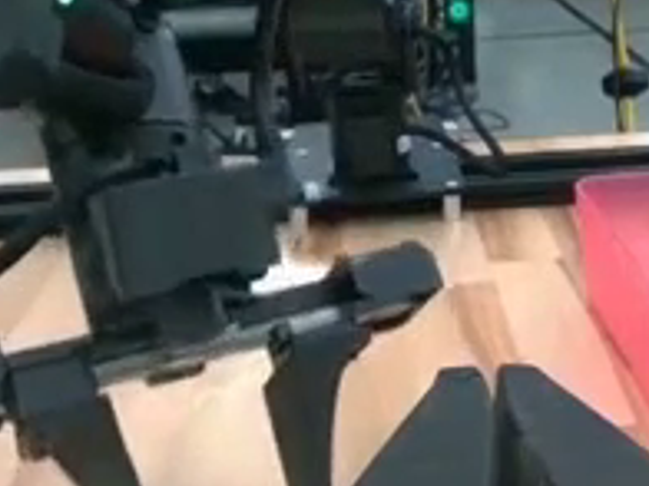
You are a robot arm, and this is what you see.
- If you measured from the camera, would pixel (418, 77) or pixel (521, 322) be closer?
- Pixel (521, 322).
- Does pixel (511, 183) appear closer to the camera than pixel (269, 193) in this picture?
- No.
- How far apart, point to point, are pixel (511, 183) and pixel (362, 97)?
- 12.2 centimetres.
- what depth is pixel (379, 176) at
- 75.8 centimetres.
- how far is it pixel (269, 193) to pixel (379, 176)
- 44.0 centimetres.
- Check whether the distance from the camera to pixel (362, 97) exceeds 100 centimetres.
- No.
- how far away is pixel (624, 365) from the camera in this shot
- 52.0 centimetres.
